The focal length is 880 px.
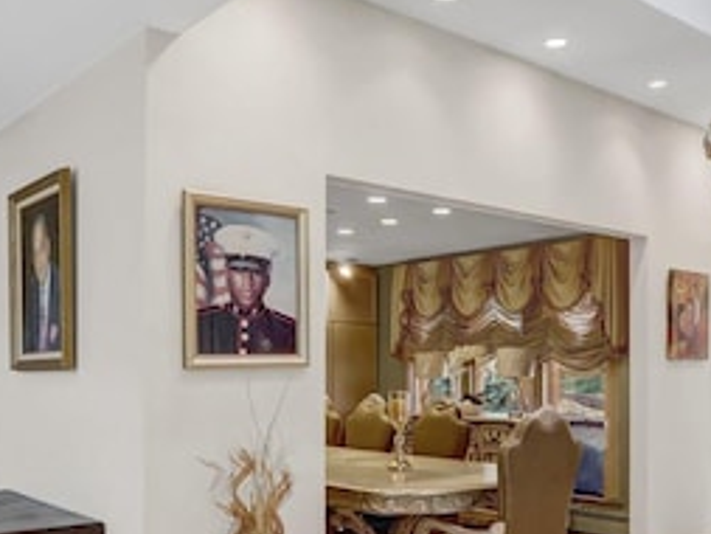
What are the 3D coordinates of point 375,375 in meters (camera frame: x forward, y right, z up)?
(9.45, 0.24, -1.17)

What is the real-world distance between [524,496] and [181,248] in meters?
1.94

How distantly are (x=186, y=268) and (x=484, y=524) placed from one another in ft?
8.24

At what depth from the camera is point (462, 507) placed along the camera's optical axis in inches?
164

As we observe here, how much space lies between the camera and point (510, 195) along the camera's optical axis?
13.6ft

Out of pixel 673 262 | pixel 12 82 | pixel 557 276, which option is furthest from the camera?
pixel 557 276

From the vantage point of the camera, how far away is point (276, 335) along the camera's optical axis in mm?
3275

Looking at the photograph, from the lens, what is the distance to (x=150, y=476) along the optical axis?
2.96 meters

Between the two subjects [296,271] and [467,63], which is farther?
[467,63]

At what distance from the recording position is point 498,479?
391 cm

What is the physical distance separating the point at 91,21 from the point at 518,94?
2025 millimetres

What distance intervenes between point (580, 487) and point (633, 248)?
301cm

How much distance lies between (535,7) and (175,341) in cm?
197

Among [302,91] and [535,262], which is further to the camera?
[535,262]

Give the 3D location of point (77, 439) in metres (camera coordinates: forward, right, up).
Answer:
(3.41, -1.01, -0.65)

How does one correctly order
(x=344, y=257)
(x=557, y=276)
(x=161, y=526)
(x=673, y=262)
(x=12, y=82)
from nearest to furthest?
(x=161, y=526) → (x=12, y=82) → (x=673, y=262) → (x=557, y=276) → (x=344, y=257)

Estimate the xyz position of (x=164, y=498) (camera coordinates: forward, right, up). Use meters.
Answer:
(2.98, -0.62, -0.77)

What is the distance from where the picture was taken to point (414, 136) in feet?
12.5

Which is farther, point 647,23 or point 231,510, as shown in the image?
point 647,23

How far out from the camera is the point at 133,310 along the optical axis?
10.0ft

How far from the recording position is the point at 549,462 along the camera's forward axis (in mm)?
4025

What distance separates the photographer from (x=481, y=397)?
8.26m

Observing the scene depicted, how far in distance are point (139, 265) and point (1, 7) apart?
866 millimetres
